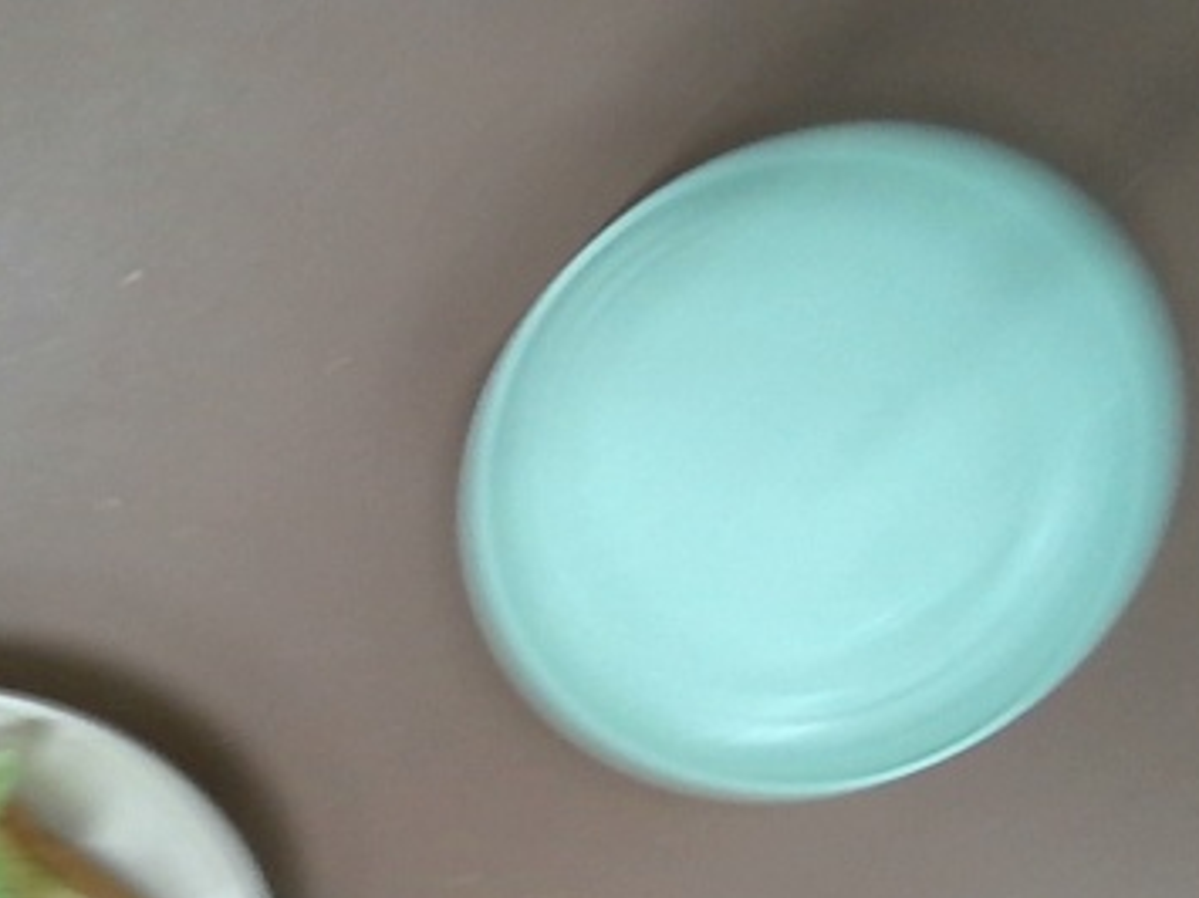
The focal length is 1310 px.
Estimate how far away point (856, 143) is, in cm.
33.5
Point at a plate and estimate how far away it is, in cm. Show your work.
Pixel: (825, 447)
Opposite edges: (559, 728), (1087, 200)
Span in the image = √((1087 − 559)² + (728 − 200)²) = 747 px
Actual span ≈ 21.2 cm
Distance = focal length × actual span / span in the image = 1310 × 21.2 / 747 = 37.2 cm
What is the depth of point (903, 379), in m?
0.375
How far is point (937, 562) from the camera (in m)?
0.400
